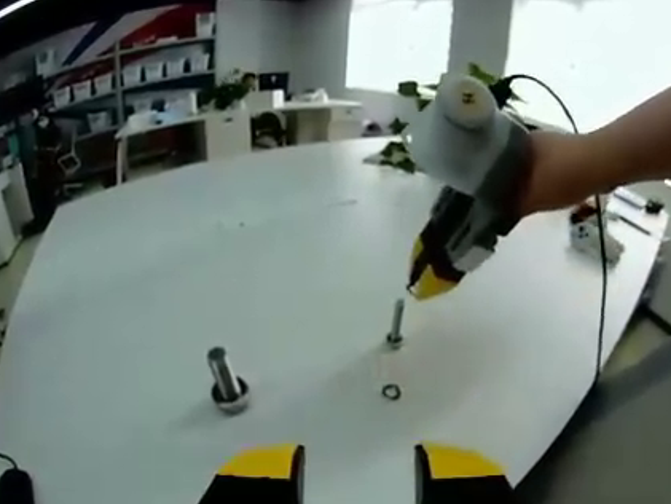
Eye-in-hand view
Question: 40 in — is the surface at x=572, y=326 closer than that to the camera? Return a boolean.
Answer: true

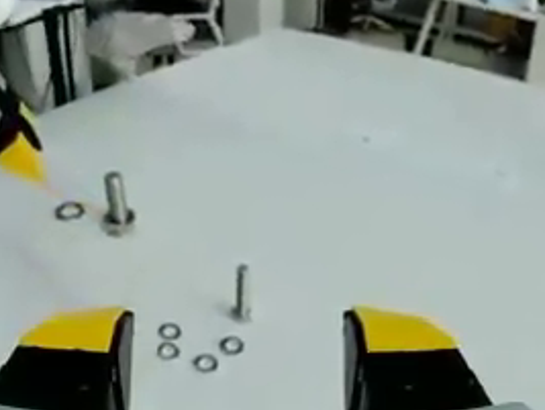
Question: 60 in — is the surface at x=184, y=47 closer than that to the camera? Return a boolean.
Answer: false

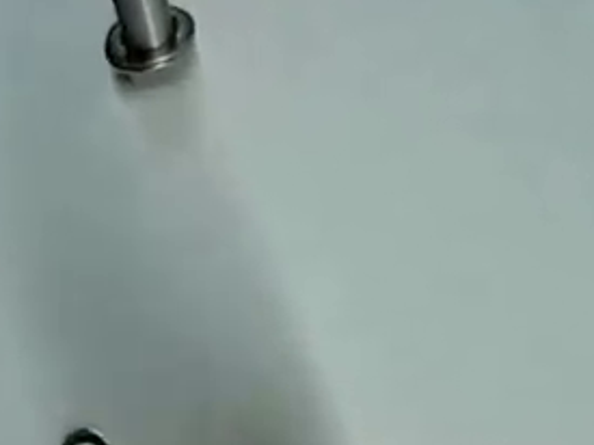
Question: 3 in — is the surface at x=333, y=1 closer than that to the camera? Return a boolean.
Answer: false

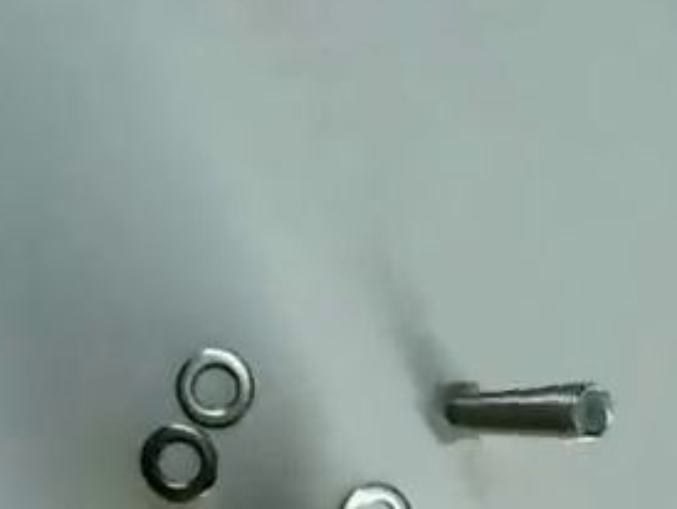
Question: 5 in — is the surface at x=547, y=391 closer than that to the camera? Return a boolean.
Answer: true

